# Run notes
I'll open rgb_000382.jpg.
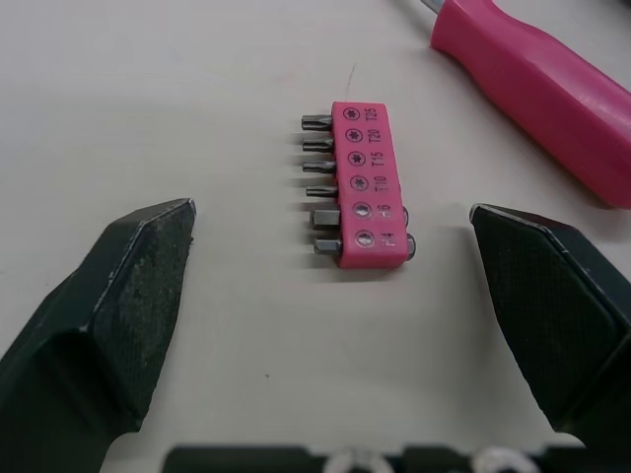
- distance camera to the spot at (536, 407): 0.084m.
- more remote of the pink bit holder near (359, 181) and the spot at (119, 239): The pink bit holder near (359, 181).
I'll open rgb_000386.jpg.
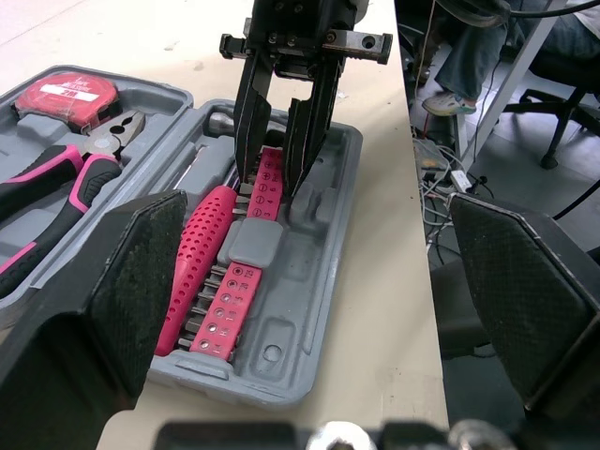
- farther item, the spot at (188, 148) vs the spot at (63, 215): The spot at (188, 148).
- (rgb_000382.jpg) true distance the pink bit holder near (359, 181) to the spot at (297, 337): 0.042m.
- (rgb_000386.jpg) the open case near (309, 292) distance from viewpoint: 0.189m.
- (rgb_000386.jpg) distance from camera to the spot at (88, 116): 0.236m.
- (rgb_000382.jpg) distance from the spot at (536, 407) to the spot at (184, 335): 0.080m.
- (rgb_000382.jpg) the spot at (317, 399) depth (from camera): 0.085m.
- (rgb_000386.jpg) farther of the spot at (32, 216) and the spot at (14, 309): The spot at (32, 216).
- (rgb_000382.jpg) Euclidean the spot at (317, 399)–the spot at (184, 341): 0.033m.
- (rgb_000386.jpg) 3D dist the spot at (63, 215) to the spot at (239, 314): 0.106m.
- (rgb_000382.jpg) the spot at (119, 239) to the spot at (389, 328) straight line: 0.062m.
